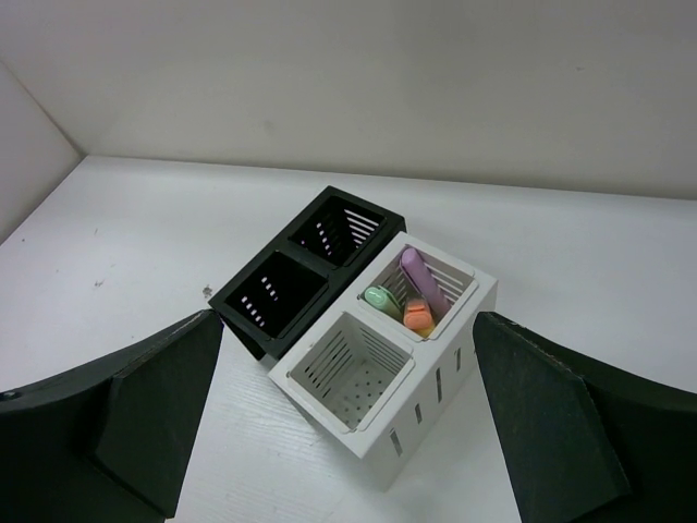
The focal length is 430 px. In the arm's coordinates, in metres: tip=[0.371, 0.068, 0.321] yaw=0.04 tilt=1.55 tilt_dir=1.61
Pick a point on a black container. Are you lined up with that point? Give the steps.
Black container: at (289, 283)
Going straight down, the gripper lands at: (417, 500)
Offset right in the picture ~ -0.115 m
Offset up in the picture ~ 0.205 m
Picture right, in the arm's axes = (cos(yaw), sin(yaw)) = (cos(0.04), sin(0.04)) = (0.999, 0.040)
Picture up, in the arm's axes = (-sin(yaw), cos(yaw)) = (-0.040, 0.999)
Move = offset right * picture right + offset up * picture up = -0.115 * (0.999, 0.040) + 0.205 * (-0.040, 0.999) = (-0.123, 0.200) m
New position = tip + move = (0.371, 0.068) + (-0.123, 0.200) = (0.248, 0.268) m
Distance to move = sqrt((-0.123)**2 + 0.200**2) = 0.235 m
Lined up (within 0.02 m)? 0.235 >= 0.02, so no
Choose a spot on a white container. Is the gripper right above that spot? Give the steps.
White container: at (376, 381)
Going straight down, the gripper lands at: (417, 500)
Offset right in the picture ~ -0.030 m
Offset up in the picture ~ 0.106 m
Picture right, in the arm's axes = (cos(yaw), sin(yaw)) = (cos(0.04), sin(0.04)) = (0.999, 0.040)
Picture up, in the arm's axes = (-sin(yaw), cos(yaw)) = (-0.040, 0.999)
Move = offset right * picture right + offset up * picture up = -0.030 * (0.999, 0.040) + 0.106 * (-0.040, 0.999) = (-0.034, 0.105) m
New position = tip + move = (0.371, 0.068) + (-0.034, 0.105) = (0.337, 0.173) m
Distance to move = sqrt((-0.034)**2 + 0.105**2) = 0.110 m
Lined up (within 0.02 m)? 0.110 >= 0.02, so no
